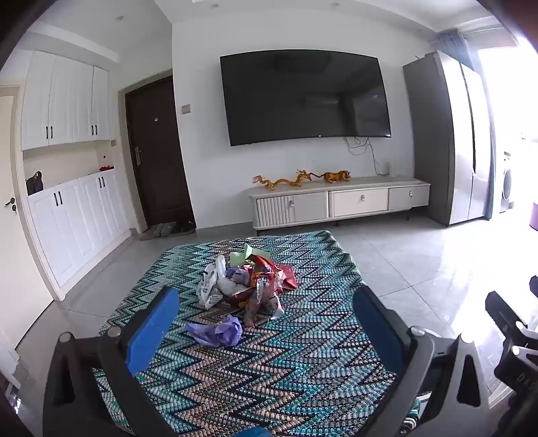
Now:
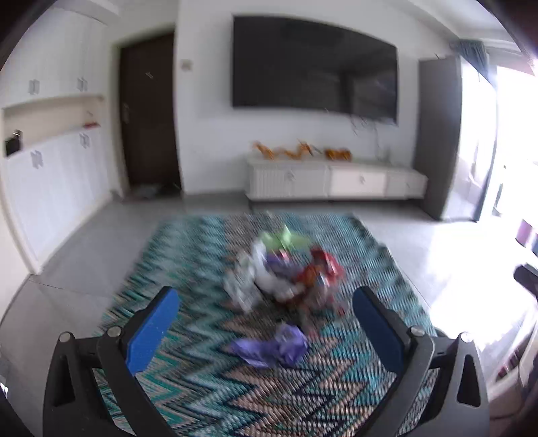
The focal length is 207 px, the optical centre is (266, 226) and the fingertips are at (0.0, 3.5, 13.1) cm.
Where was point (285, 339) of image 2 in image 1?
[221, 323]
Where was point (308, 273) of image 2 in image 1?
[251, 277]
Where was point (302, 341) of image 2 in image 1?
[234, 325]
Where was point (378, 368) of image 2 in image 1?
[309, 358]
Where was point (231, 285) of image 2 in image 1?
[198, 289]
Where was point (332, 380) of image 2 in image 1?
[261, 363]
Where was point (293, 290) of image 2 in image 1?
[242, 291]
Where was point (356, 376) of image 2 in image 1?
[284, 363]
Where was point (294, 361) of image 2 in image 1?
[230, 343]
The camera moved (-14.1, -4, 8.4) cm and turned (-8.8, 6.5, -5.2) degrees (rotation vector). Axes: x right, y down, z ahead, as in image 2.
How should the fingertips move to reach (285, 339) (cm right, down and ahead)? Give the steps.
In image 1: (221, 323)
Lens distortion: too large to triangulate
Depth by eye ≈ 22.8 cm
Right of the camera ≈ 2.4 cm
Down from the camera ≈ 14.0 cm
Offset = (right, down, depth) - fingertips = (2.4, 14.0, 22.8) - (0.0, 3.5, 13.1) = (2.4, 10.5, 9.7) cm
Between the fingers? no
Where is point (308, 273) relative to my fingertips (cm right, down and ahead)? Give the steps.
In image 1: (251, 277)
Lens distortion: small
Without the rotation = (251, 277) rotated by (8.8, -6.5, 5.2) degrees = (225, 242)
Disparity in x = 225 - 308 = -83 px
Pixels from centre = 225 - 266 = -41 px
Depth = (focal length · move right - pixels from centre · move ahead) / disparity = (207 · (-14.1) - (-41) · 8.4) / (-83) = (-2918.7 - (-344.4)) / (-83) = -2574.3 / (-83) = 31.0 cm
Right of the camera ≈ 6.5 cm
Down from the camera ≈ 7.2 cm
Offset = (right, down, depth) - fingertips = (6.5, 7.2, 31.0) - (0.0, 3.5, 13.1) = (6.5, 3.7, 17.9) cm
Between the fingers? no
